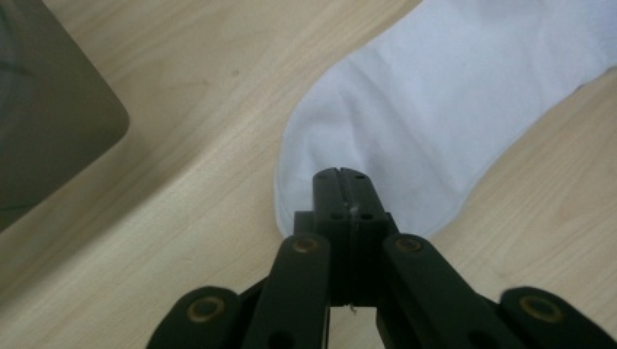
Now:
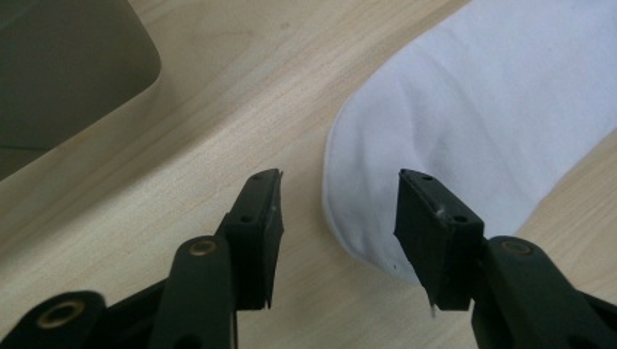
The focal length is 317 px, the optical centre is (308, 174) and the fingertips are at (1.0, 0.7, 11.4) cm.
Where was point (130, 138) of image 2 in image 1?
[109, 185]
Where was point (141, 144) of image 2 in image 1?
[120, 189]
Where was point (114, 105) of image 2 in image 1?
[92, 159]
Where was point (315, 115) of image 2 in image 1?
[268, 149]
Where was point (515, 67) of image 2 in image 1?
[434, 80]
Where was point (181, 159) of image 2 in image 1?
[155, 199]
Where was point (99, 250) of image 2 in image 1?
[92, 285]
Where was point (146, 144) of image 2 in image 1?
[123, 189]
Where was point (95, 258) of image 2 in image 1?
[89, 292]
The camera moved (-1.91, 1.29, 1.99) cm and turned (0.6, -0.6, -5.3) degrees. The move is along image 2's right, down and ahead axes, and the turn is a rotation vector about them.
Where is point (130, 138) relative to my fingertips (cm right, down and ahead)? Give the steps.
In image 1: (109, 185)
Lens distortion: small
Corrected for the turn = (109, 185) rotated by (-0.6, 0.6, 5.3) degrees = (113, 170)
Parallax in y = 170 - 138 = 32 px
Pixels from centre = 170 - 174 = -4 px
Depth = (focal length × move down - pixels from centre × move ahead) / parallax = (317 × 1.29 - (-4) × 1.99) / 32 = (408.93 - (-7.96)) / 32 = 416.89 / 32 = 13.0 cm
Right of the camera = (x - centre x) × depth / focal length = (130 - 308) × 13.0 / 317 = -7.3 cm
Down from the camera = (y - centre y) × depth / focal length = (138 - 174) × 13.0 / 317 = -1.5 cm
Offset = (right, down, depth) - fingertips = (-7.3, -1.5, 13.0) - (1.0, 0.7, 11.4) = (-8.3, -2.2, 1.6) cm
Between the fingers? no
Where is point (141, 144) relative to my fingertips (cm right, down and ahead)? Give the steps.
In image 1: (120, 189)
Lens distortion: small
Corrected for the turn = (120, 189) rotated by (-0.6, 0.6, 5.3) degrees = (124, 175)
Parallax in y = 175 - 144 = 31 px
Pixels from centre = 175 - 174 = 1 px
Depth = (focal length × move down - pixels from centre × move ahead) / parallax = (317 × 1.29 - 1 × 1.99) / 31 = (408.93 - 1.99) / 31 = 406.94 / 31 = 13.1 cm
Right of the camera = (x - centre x) × depth / focal length = (141 - 308) × 13.1 / 317 = -6.9 cm
Down from the camera = (y - centre y) × depth / focal length = (144 - 174) × 13.1 / 317 = -1.2 cm
Offset = (right, down, depth) - fingertips = (-6.9, -1.2, 13.1) - (1.0, 0.7, 11.4) = (-7.9, -1.9, 1.7) cm
Between the fingers? no
